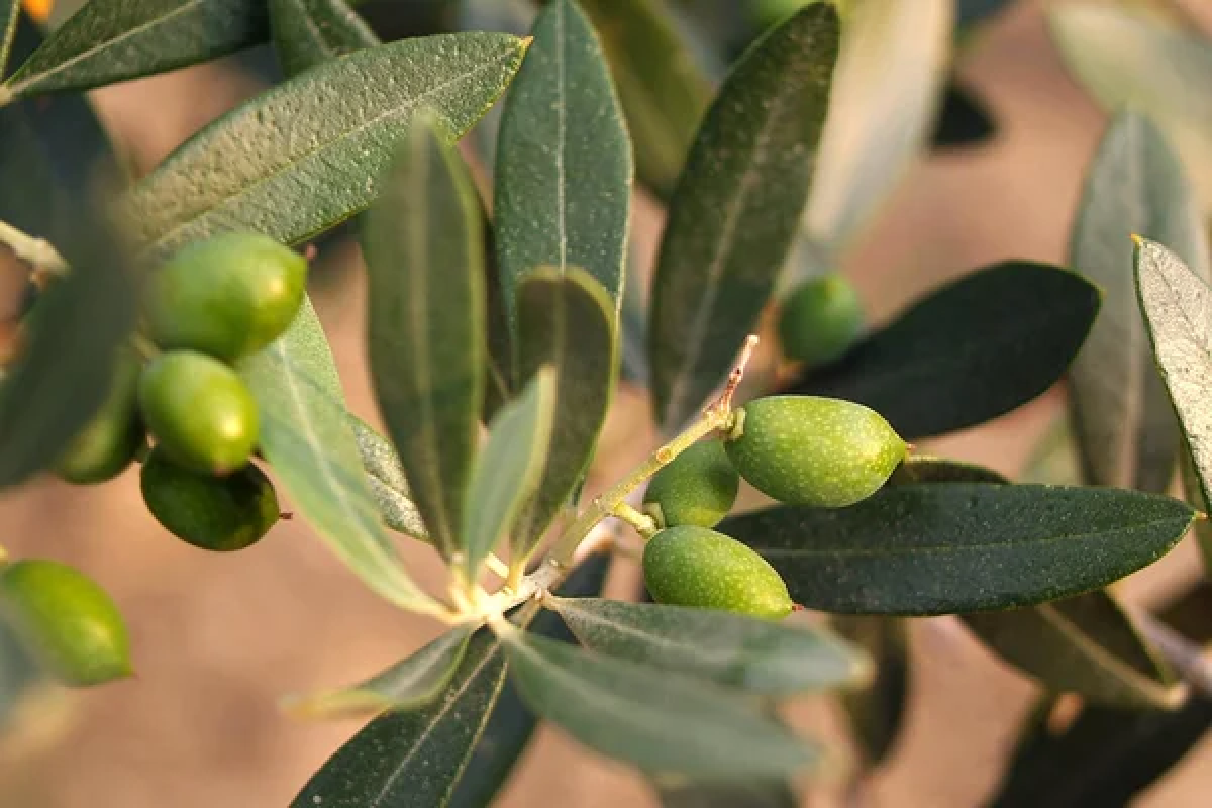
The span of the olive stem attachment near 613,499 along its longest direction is 42 mm.
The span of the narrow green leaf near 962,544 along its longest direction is 52 mm.
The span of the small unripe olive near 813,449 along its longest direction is 19 mm.
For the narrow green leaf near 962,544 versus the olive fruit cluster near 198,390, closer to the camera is the olive fruit cluster.
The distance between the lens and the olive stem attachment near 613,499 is 204 mm.
